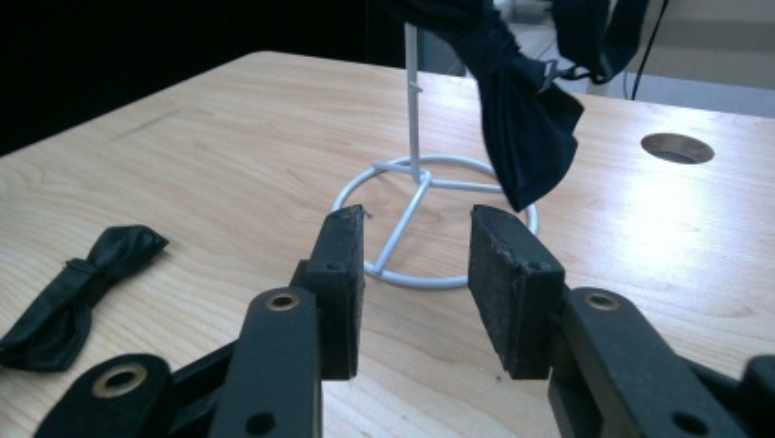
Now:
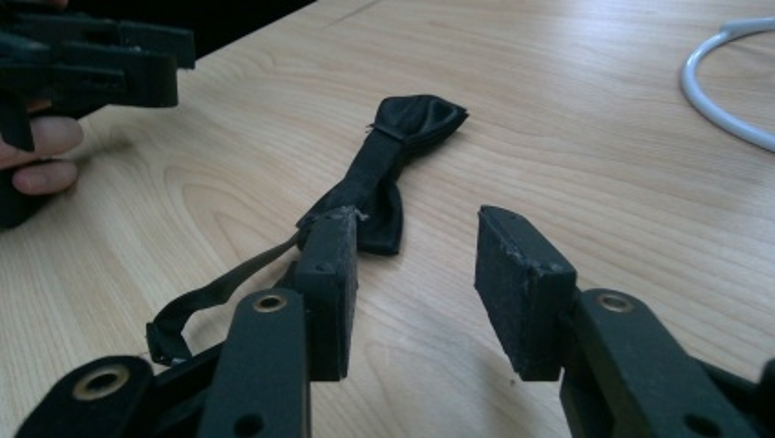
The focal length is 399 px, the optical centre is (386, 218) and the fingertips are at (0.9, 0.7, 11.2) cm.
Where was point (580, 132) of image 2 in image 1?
[252, 251]
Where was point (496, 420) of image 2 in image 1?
out of view
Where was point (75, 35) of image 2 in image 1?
out of view
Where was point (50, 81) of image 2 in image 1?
out of view
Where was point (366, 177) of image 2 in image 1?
[47, 309]
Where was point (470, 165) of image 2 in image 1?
[162, 283]
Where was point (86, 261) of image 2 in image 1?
out of view
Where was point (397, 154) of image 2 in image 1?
[85, 284]
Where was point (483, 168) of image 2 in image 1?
[170, 286]
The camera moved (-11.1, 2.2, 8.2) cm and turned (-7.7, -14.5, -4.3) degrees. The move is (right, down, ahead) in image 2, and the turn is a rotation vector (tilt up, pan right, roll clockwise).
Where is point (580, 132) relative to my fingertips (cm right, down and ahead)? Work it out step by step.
Match in image 1: (252, 251)
Lens distortion: small
Without the rotation = (252, 251) rotated by (7.7, 14.5, 4.3) degrees = (358, 191)
Shift in x = 358 - 580 = -222 px
Pixels from centre = 358 - 386 = -28 px
Depth = (focal length * move right - pixels from centre * move ahead) / shift = (399 * (-11.1) - (-28) * 8.2) / (-222) = (-4428.9 - (-229.6)) / (-222) = -4199.3 / (-222) = 18.9 cm
Right of the camera = (x - centre x) * depth / focal length = (580 - 386) * 18.9 / 399 = 9.2 cm
Down from the camera = (y - centre y) * depth / focal length = (132 - 218) * 18.9 / 399 = -4.1 cm
From the fingertips = (right, down, depth) - fingertips = (9.2, -4.1, 18.9) - (0.9, 0.7, 11.2) = (8.3, -4.8, 7.7) cm
Would closing now pinch that exact spot? no
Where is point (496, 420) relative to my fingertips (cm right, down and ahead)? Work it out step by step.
Match in image 1: out of view, so can't triangulate
Estimated depth: about 10.8 cm
Right of the camera = (x - centre x) * depth / focal length = (496 - 386) * 10.8 / 399 = 3.0 cm
Down from the camera = (y - centre y) * depth / focal length = (420 - 218) * 10.8 / 399 = 5.5 cm
From the fingertips = (right, down, depth) - fingertips = (3.0, 5.5, 10.8) - (0.9, 0.7, 11.2) = (2.1, 4.8, -0.4) cm
Would closing now pinch that exact spot? no
